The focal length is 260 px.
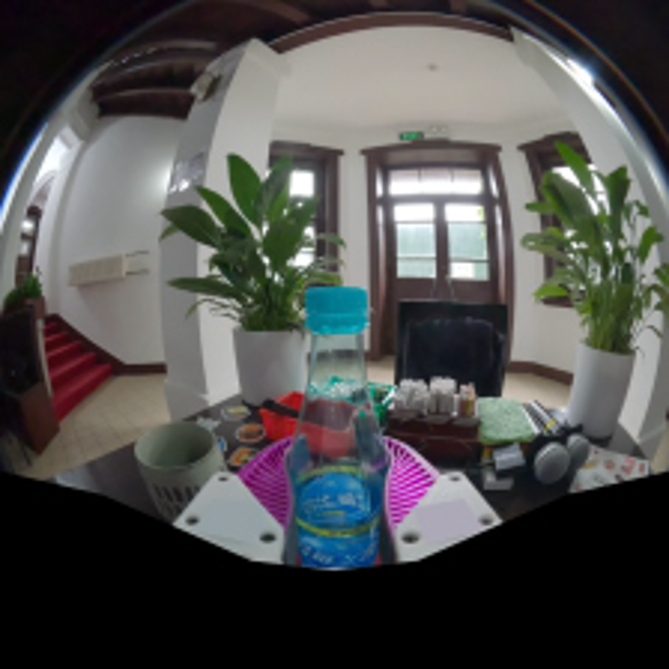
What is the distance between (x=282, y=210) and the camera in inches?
18.20

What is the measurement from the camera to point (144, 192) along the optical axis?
209.8 cm

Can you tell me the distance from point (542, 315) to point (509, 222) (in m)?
1.188

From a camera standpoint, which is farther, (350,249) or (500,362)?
(350,249)

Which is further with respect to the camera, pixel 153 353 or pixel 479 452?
pixel 153 353

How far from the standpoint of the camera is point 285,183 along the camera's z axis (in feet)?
1.343

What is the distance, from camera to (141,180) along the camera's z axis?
202.5cm

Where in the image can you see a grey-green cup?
(174, 461)

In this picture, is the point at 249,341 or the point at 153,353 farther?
the point at 153,353

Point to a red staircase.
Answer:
(67, 365)

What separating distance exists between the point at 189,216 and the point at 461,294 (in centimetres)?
338.9

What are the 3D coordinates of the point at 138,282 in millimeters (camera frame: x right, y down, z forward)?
(-2244, -578, 2287)

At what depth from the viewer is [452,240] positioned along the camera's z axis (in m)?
3.065

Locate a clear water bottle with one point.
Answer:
(335, 449)

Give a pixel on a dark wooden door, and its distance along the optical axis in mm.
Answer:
(437,240), 3145 mm

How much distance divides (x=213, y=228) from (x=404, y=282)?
329.6 centimetres

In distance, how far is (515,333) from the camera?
8.690 ft

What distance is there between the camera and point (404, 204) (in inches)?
127.41

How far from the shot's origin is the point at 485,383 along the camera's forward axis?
0.715 m

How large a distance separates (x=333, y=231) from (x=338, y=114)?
174.8 centimetres

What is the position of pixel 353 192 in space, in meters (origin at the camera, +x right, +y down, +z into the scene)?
(0.238, -1.883, 3.141)
